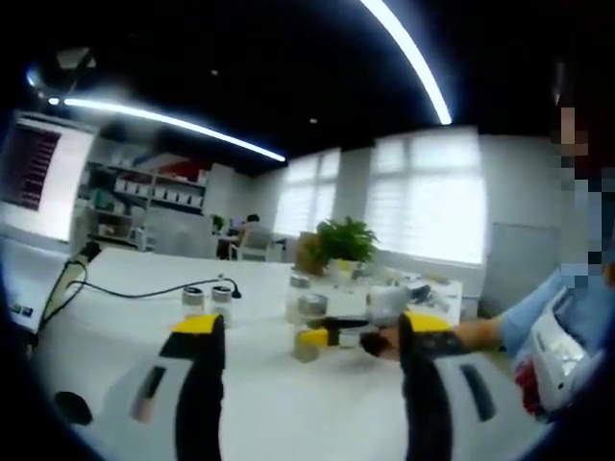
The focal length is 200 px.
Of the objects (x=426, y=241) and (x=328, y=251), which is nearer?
(x=328, y=251)

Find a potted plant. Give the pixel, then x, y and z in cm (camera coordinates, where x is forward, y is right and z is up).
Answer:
[344, 240], at (107.6, 17.1, -7.0)

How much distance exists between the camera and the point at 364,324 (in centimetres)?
32.0

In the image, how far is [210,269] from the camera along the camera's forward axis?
2.847ft

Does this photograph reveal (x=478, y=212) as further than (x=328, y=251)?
Yes

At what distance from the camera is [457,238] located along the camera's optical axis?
1.936m

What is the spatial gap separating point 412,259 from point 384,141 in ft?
6.104

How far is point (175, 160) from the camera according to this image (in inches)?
160.74

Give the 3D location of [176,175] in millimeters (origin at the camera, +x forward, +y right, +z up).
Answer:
(4109, -3467, 1330)

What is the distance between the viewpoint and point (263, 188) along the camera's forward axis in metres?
5.313

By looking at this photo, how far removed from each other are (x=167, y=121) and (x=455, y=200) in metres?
4.625

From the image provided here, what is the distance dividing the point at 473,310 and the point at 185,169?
20.173 feet

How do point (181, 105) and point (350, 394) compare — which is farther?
point (181, 105)

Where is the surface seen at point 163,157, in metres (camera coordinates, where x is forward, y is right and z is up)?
(3.850, -3.810, 1.781)

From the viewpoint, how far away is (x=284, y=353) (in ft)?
1.075

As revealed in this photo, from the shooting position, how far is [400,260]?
2.447 metres

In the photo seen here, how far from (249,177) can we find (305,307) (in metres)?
5.873

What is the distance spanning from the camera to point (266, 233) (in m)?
2.785
